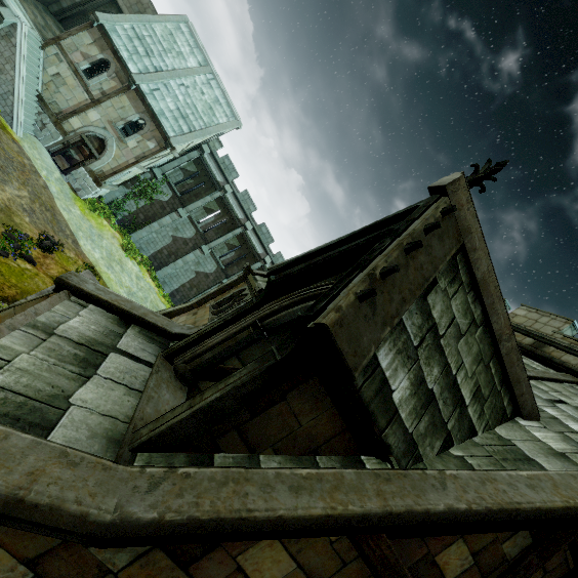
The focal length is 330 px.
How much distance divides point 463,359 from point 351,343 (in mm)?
2766

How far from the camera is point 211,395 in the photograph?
367cm

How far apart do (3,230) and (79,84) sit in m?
14.0

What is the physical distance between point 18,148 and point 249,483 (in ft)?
79.5

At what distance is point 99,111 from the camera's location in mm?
22811

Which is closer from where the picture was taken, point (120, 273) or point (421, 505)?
point (421, 505)

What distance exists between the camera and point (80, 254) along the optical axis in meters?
19.4

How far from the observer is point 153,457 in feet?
11.7

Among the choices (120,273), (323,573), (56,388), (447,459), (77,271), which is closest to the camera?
(323,573)

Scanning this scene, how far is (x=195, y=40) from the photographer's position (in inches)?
1031

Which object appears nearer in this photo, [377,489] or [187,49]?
[377,489]

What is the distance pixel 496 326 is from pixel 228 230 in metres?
27.7

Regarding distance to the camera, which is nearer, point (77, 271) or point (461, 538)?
point (461, 538)

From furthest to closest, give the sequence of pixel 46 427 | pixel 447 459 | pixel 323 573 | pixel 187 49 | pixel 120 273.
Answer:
pixel 187 49 → pixel 120 273 → pixel 447 459 → pixel 323 573 → pixel 46 427

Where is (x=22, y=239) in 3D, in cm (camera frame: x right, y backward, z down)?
(-1149, -1470, -215)

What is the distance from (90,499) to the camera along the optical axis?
2683mm

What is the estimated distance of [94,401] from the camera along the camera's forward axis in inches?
157

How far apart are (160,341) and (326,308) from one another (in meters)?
4.06

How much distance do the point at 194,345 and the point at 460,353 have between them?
14.5ft

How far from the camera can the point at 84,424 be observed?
3.59 metres

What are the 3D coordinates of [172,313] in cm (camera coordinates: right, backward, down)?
(-539, -1560, 112)

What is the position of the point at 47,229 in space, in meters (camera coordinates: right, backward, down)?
(-12.57, -17.72, -3.14)

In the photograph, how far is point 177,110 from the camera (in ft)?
80.5
